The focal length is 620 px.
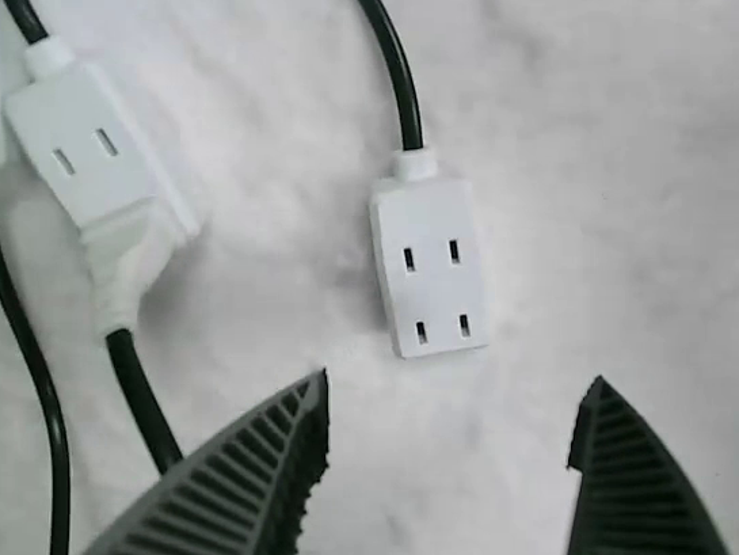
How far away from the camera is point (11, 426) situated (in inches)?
7.68

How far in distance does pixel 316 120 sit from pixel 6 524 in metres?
0.182

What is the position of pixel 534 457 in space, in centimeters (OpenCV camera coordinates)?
(5.5, 6.0, 20.8)

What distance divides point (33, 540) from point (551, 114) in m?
0.223

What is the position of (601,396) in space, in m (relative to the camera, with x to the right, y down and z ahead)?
(0.045, 0.023, 0.121)

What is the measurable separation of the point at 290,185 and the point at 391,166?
0.027 meters

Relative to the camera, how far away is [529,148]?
159mm

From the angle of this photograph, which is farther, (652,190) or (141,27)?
(652,190)

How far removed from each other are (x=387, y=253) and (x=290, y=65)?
0.053m

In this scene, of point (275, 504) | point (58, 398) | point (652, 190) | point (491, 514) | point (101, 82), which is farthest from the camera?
point (491, 514)

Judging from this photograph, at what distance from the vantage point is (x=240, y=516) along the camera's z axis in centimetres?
8.8

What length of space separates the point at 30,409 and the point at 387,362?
0.113 metres

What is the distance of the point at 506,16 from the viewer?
0.144 meters

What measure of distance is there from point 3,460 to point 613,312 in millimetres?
200

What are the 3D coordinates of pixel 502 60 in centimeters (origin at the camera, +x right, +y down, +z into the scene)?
(3.2, -5.2, 14.9)

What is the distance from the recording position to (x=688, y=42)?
149 millimetres

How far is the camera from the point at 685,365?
0.193m

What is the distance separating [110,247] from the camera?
0.144 m

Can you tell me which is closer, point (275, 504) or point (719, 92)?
point (275, 504)

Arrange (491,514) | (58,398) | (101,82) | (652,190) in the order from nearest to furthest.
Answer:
(101,82), (652,190), (58,398), (491,514)

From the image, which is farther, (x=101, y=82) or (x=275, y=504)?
(x=101, y=82)

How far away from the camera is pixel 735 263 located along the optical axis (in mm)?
178

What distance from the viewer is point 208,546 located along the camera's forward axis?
8.2cm
